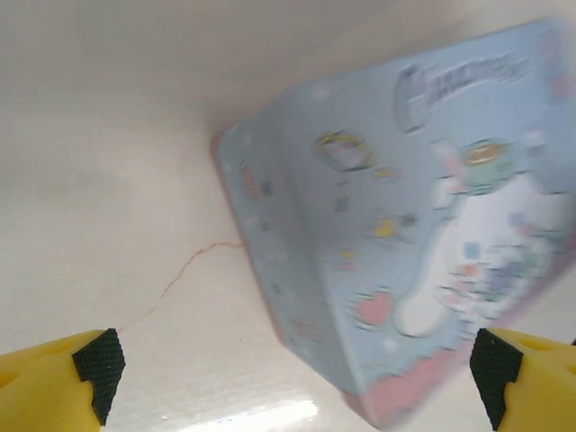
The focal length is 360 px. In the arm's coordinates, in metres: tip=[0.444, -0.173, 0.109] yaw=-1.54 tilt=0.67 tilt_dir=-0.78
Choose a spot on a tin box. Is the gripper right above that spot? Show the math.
Tin box: at (405, 226)
Spot straight below the gripper: (202, 287)
Error right in the image ≈ 0.053 m
Error up in the image ≈ 0.030 m
Image right, in the arm's axes = (cos(yaw), sin(yaw)) = (cos(-1.54), sin(-1.54)) = (0.031, -1.000)
Image up, in the arm's axes = (-sin(yaw), cos(yaw)) = (1.000, 0.031)
Move = error right * image right + error up * image up = 0.053 * (0.031, -1.000) + 0.030 * (1.000, 0.031) = (0.032, -0.052) m
Goal = tip + move = (0.444, -0.173) + (0.032, -0.052) = (0.476, -0.225) m
Length of the move = sqrt(0.032^2 + (-0.052)^2) = 0.061 m
Lined up (within 0.02 m)? 0.061 >= 0.02, so no
